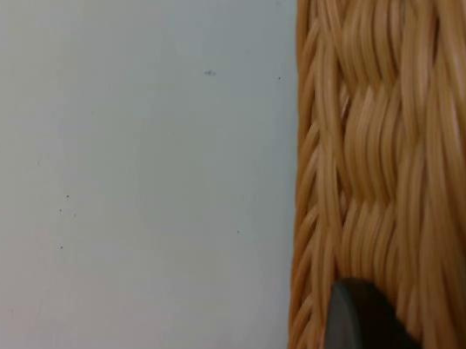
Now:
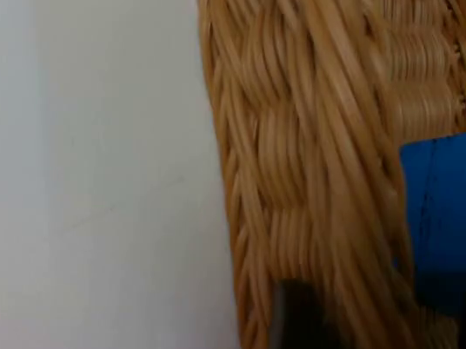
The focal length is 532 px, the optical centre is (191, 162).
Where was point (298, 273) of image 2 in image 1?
moved
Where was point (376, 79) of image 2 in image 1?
out of view
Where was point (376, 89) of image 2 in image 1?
out of view
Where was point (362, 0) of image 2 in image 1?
out of view
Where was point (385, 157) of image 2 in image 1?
out of view
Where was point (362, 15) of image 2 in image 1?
out of view
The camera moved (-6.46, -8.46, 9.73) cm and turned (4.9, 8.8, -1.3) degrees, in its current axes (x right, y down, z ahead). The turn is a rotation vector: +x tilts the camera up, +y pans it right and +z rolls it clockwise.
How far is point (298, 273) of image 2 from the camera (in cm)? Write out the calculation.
Match in image 1: it moved, so can't triangulate
Depth ≈ 13.0 cm
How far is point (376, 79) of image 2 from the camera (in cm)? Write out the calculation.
Match in image 1: out of view, so can't triangulate
Depth ≈ 11.6 cm
